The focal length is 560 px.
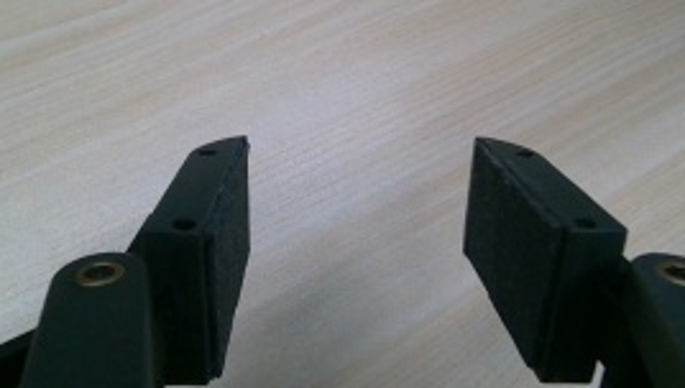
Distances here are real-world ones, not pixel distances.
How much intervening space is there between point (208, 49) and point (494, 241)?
10.4cm

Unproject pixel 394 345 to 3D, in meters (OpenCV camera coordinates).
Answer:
(0.012, 0.035, 0.129)

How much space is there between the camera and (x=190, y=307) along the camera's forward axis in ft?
0.258

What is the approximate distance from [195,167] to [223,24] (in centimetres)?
8.7

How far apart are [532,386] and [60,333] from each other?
0.105 meters

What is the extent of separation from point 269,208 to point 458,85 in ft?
0.229

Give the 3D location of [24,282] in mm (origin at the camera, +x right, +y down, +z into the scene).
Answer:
(-73, 20, 125)

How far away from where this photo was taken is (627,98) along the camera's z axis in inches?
6.86

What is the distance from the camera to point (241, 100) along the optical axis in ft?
0.508

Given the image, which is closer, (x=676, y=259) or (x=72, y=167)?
(x=676, y=259)

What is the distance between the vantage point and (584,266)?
7.9 cm

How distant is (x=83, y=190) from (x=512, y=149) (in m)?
0.102

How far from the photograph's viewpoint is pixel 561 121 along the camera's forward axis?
0.167 m

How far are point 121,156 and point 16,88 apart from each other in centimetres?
3.7

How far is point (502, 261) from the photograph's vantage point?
0.097m

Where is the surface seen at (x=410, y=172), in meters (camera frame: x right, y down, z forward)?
(0.018, -0.006, 0.151)

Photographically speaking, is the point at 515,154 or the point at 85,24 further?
the point at 85,24

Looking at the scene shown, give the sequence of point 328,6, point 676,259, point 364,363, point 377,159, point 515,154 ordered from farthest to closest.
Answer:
point 328,6 → point 377,159 → point 364,363 → point 515,154 → point 676,259

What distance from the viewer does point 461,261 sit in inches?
5.56

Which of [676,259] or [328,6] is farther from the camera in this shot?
[328,6]

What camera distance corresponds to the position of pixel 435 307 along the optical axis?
0.135 metres

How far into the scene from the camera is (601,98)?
173mm

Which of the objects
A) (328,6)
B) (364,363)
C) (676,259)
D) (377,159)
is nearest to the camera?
(676,259)
